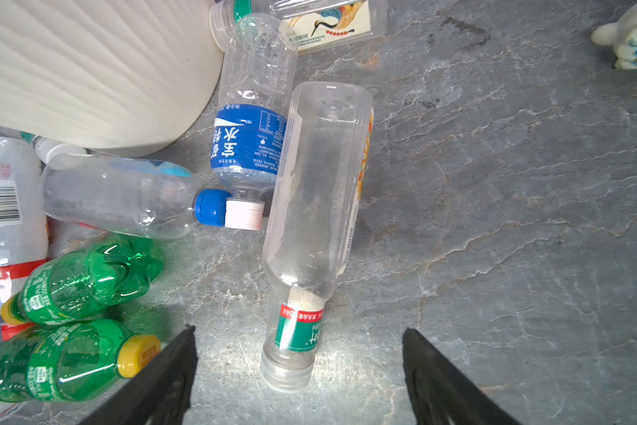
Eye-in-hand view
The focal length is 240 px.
Operator: After applying np.flipud to the image, which would appear lower, the green-labelled bottle near column 58, row 363 or the long bottle near column 322, row 170?
Robot: The long bottle.
Operator: Someone told to hand over the left one of the long bottle near column 322, row 170 and the blue cap near column 210, row 199, as seen in this photo, gives the long bottle near column 322, row 170. Was that wrong?
Robot: Yes.
Operator: Should a centred tool travel away from or towards the right side of the frame to grab the green-labelled bottle near column 58, row 363?
Robot: Away from.
Operator: To increase the gap between the yellow cap near column 139, row 349 and the long bottle near column 322, row 170 by moving only the yellow cap near column 139, row 349, do I sweep it right or left in the image?
Robot: Left.
Operator: If a detector's box slid from the green-labelled bottle near column 58, row 363 onto the blue cap near column 210, row 199 by mistake, did it slide left or right?
Robot: Right.
Operator: If the yellow cap near column 139, row 349 were slid straight up to the top edge of the photo, would it still be in the right half?
Robot: No.
